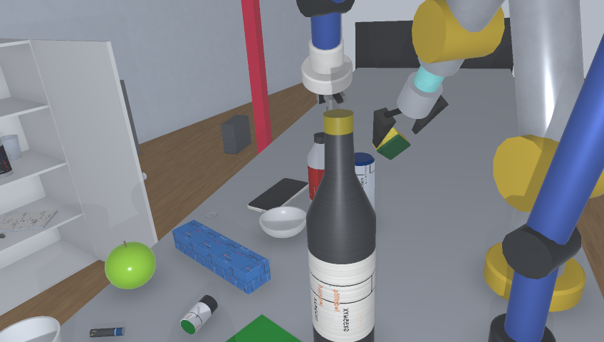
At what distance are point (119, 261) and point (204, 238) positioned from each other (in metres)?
0.137

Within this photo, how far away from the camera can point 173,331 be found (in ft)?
1.859

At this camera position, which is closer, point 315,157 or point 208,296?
point 208,296

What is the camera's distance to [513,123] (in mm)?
1241

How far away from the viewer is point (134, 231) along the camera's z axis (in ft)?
5.113

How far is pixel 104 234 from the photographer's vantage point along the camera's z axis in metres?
1.688

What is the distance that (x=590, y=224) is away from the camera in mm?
1830

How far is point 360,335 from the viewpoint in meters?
0.482

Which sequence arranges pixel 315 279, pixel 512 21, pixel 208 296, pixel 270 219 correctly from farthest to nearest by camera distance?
pixel 270 219 → pixel 208 296 → pixel 512 21 → pixel 315 279

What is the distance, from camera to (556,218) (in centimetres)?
39.7

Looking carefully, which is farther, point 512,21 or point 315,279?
point 512,21

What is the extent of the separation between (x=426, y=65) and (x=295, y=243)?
0.382m

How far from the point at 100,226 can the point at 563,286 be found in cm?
161.5

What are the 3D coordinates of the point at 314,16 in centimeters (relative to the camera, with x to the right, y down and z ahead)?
(1.5, -19.2, 52.1)

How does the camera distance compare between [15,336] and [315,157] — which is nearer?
[15,336]

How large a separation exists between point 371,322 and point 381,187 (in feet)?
1.513

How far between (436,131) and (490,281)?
2.252 ft

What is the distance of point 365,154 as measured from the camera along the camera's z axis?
74.5 cm

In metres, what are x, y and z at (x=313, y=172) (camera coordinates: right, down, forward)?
(0.023, 0.002, 0.817)

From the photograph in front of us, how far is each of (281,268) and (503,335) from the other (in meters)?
0.330

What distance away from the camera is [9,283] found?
5.485ft

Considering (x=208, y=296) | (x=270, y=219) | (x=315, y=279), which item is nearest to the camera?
(x=315, y=279)

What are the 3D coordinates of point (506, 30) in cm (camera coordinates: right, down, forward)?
(90.6, -61.9, 185.6)
